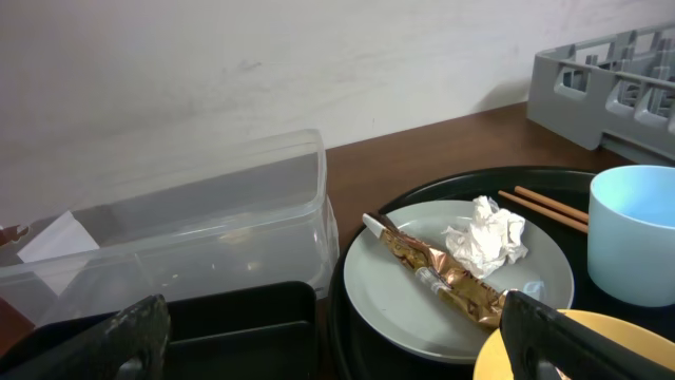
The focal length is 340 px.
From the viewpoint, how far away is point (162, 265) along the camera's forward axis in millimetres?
291

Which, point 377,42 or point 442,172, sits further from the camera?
point 377,42

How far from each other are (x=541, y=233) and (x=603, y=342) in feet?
0.978

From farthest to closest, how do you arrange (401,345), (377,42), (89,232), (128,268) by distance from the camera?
(377,42)
(89,232)
(128,268)
(401,345)

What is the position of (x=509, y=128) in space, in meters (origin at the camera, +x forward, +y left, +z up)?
(0.567, -0.285, 0.105)

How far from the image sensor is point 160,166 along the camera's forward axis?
0.618 metres

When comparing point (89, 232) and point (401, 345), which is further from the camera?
point (89, 232)

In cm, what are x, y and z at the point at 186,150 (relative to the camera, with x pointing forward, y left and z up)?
(61.1, 27.3, 7.3)

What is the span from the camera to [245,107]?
590 millimetres

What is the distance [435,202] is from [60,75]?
1.948 feet

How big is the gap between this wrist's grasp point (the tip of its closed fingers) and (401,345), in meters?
0.188

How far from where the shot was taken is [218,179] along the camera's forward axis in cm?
45.5

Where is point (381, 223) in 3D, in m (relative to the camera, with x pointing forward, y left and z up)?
(0.361, -0.045, -0.034)

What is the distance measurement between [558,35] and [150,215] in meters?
0.737

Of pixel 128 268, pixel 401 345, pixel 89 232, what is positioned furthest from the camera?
pixel 89 232

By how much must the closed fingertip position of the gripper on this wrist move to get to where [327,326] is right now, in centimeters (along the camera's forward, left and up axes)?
(19.3, 0.8, -8.0)

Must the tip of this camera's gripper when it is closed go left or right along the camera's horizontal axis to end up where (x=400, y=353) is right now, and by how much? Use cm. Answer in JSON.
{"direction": "right", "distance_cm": 4.9}

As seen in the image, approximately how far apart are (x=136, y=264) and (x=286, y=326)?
0.139m

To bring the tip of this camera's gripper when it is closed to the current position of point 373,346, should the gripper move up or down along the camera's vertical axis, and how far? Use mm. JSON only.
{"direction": "down", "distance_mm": 89}

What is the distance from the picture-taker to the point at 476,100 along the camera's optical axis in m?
0.640

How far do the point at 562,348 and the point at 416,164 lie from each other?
1.542ft

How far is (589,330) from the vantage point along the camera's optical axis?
0.070 metres

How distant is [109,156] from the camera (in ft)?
1.959

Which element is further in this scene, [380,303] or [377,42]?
[377,42]

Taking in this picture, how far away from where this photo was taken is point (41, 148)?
1.888ft

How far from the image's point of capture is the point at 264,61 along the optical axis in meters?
0.559

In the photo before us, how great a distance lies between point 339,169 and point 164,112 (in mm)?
312
